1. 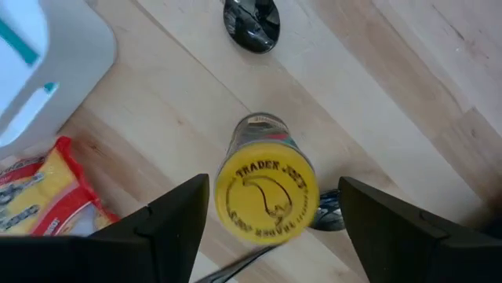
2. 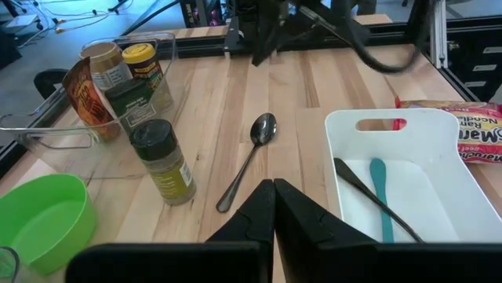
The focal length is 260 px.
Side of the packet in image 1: left.
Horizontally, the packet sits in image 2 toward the right.
